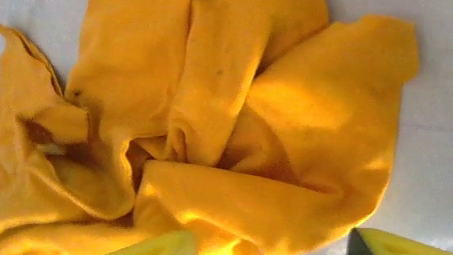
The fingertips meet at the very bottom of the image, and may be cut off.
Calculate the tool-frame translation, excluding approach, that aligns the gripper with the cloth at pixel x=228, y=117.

20 mm left and 21 mm down

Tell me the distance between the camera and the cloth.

195 mm

